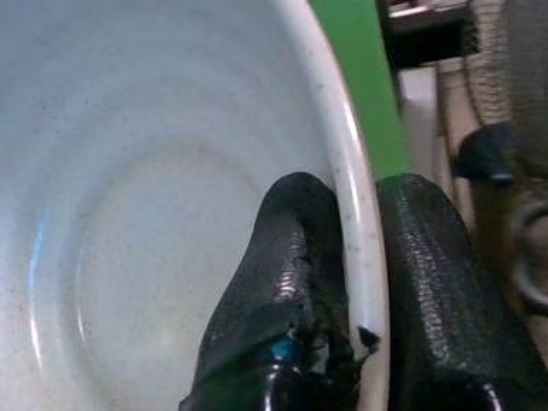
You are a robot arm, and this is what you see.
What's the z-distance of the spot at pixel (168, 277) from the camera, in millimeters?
136 millimeters.
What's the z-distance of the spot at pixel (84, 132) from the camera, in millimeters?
150 millimeters.
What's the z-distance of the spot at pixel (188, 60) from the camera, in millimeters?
125 millimeters.
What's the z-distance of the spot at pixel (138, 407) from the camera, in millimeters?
137 millimeters.
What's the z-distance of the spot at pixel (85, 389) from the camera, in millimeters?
146 millimeters.
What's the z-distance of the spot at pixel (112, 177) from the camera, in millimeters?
148 millimeters.
